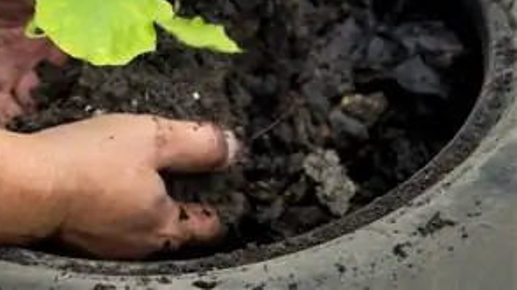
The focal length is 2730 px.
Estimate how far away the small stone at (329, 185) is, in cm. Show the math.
Edge pixels: (309, 152), (346, 212)
Actual size ≈ 3.9 cm
Apparent size = √((346 − 309)² + (212 − 152)²) = 70 px
Depth = focal length × actual size / apparent size = 2730 × 3.9 / 70 = 152.1 cm
